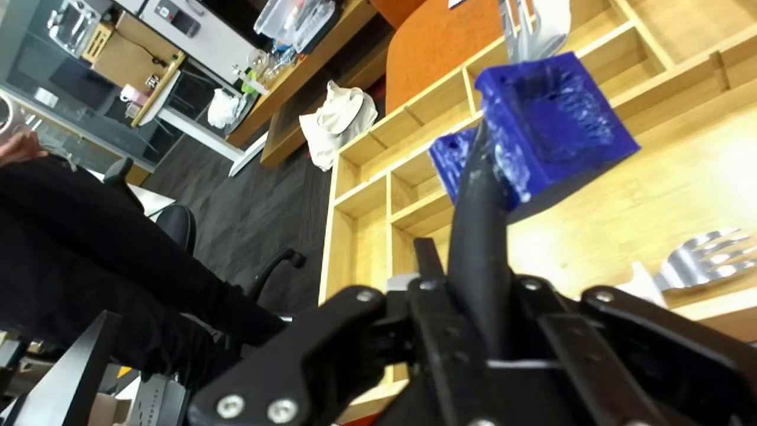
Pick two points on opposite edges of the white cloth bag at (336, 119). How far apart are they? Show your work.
True size ~ 34.7 cm
Endpoints: (309, 152), (361, 90)
Size in the image = sqrt((361 - 309)**2 + (152 - 90)**2) = 81 px
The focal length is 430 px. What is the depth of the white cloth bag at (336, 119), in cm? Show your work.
Depth = focal length * true size / size in the image = 430 * 34.7 / 81 = 184.2 cm
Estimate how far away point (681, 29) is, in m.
0.326
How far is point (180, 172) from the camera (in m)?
3.976
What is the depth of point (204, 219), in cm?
288.6
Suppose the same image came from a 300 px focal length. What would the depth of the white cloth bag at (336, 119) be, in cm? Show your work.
Depth = focal length * true size / size in the image = 300 * 34.7 / 81 = 128.5 cm
